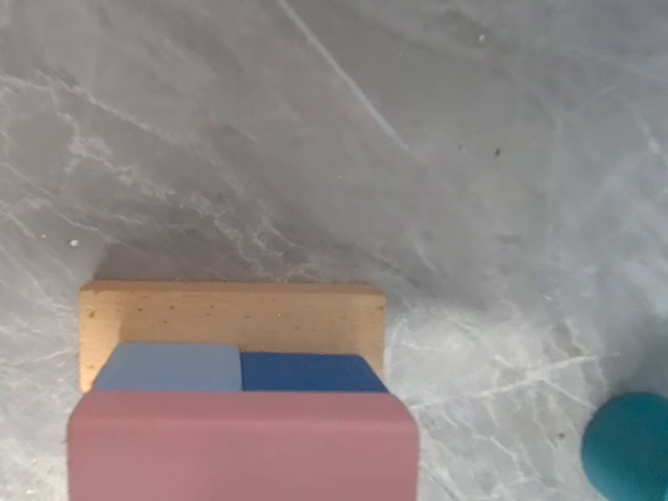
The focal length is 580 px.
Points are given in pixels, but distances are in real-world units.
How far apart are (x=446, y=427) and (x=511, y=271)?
0.043m

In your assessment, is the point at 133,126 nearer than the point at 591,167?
Yes

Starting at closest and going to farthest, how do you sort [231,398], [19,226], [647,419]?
1. [231,398]
2. [19,226]
3. [647,419]

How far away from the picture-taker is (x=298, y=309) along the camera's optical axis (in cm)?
14.0

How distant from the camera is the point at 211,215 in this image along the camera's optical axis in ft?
0.487

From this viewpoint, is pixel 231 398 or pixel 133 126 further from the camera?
pixel 133 126

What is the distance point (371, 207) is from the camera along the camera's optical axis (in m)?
0.156

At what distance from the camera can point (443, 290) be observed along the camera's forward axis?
6.36 inches

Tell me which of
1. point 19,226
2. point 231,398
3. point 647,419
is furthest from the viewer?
point 647,419

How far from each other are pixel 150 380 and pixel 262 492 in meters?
0.031

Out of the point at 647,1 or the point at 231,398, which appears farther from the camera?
the point at 647,1

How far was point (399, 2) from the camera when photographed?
5.95 inches

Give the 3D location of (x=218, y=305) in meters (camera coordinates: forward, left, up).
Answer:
(0.137, 0.029, -0.013)

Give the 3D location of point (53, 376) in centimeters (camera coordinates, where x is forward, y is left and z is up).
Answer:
(14.5, 7.7, -3.2)

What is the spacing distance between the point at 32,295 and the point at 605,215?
0.498 feet

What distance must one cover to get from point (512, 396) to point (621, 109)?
0.245 feet

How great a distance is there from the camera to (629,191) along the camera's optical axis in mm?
167

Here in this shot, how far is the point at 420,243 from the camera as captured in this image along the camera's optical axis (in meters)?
0.159

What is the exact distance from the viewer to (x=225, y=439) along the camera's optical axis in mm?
95

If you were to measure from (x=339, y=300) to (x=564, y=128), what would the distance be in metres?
0.072

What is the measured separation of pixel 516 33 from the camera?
6.19 inches

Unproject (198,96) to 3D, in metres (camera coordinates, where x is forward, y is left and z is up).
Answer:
(0.144, 0.035, 0.037)

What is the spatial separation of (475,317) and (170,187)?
0.087 m
